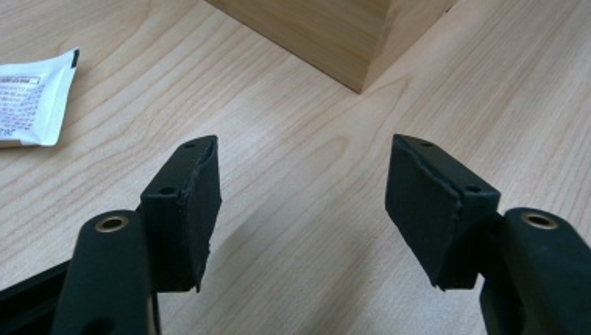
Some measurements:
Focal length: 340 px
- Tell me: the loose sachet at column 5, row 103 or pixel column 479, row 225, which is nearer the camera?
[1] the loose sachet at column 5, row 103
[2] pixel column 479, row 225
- [2] pixel column 479, row 225
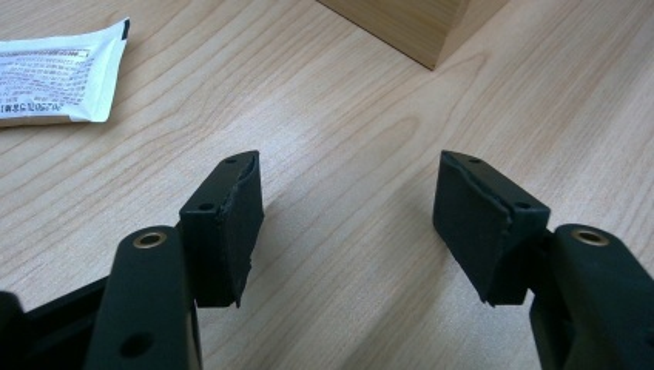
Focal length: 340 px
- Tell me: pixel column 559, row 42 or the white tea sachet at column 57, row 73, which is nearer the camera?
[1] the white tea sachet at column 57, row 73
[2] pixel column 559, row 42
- [1] the white tea sachet at column 57, row 73
